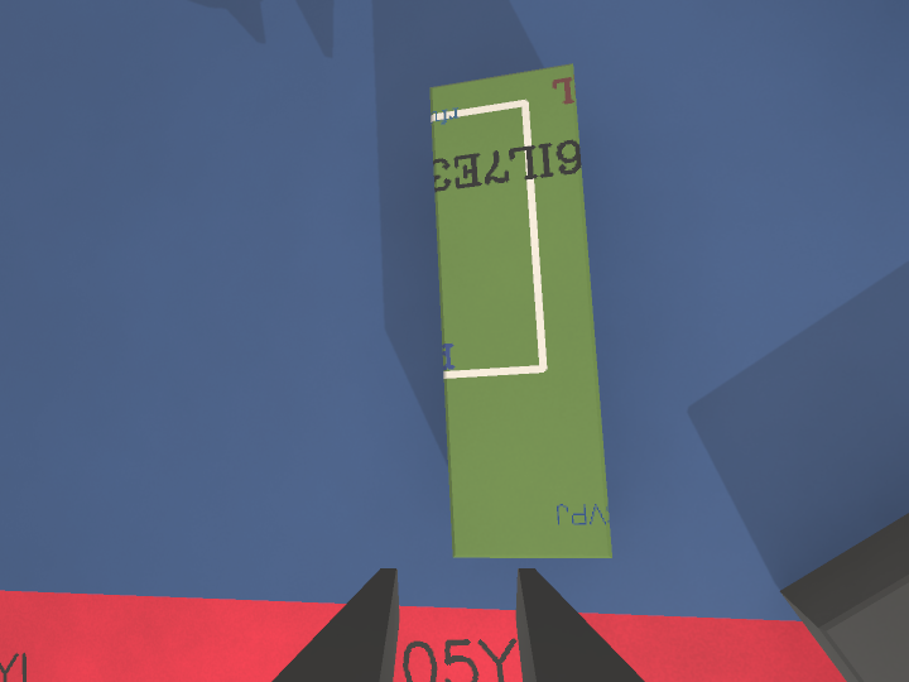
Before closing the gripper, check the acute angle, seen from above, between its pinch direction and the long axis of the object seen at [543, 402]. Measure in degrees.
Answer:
87
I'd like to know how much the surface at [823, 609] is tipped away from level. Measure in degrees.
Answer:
90
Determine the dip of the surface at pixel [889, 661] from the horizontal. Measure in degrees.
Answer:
0
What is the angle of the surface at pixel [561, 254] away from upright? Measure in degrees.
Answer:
90
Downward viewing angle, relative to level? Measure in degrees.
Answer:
77
